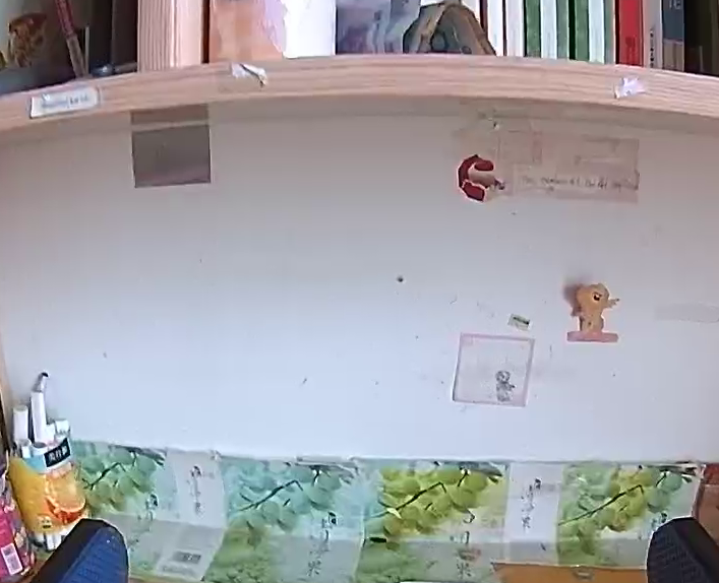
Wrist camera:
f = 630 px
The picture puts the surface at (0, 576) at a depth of 526 mm.
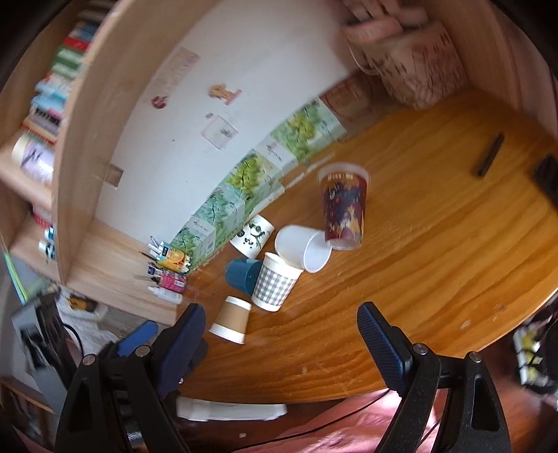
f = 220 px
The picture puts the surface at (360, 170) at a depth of 295 mm.
